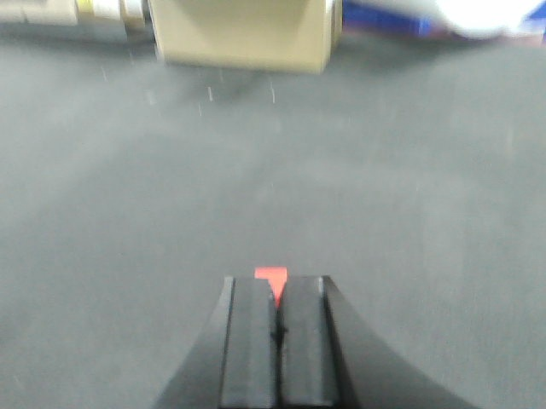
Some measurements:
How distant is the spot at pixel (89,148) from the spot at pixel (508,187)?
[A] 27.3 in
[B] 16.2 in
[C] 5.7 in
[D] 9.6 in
[A] 27.3 in
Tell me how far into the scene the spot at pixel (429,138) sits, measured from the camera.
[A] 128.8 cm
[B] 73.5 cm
[B] 73.5 cm
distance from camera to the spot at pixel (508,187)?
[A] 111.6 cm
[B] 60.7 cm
[B] 60.7 cm
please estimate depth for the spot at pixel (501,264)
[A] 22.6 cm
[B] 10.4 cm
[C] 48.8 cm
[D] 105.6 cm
[C] 48.8 cm
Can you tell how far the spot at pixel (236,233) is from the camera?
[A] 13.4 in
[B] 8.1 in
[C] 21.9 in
[C] 21.9 in
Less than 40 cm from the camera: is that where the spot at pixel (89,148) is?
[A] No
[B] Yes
[A] No
